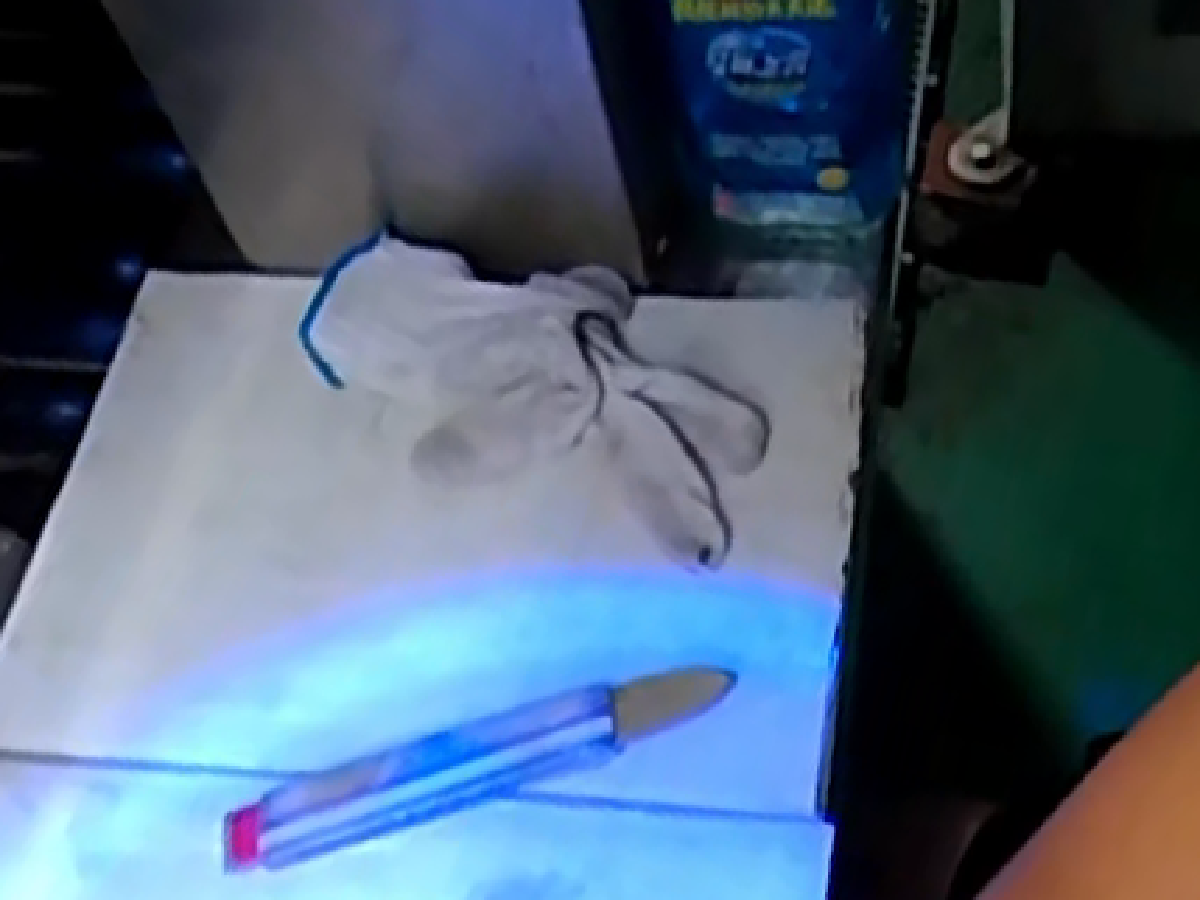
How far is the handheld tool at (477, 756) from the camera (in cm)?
52.3
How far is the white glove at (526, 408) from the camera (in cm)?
59.0
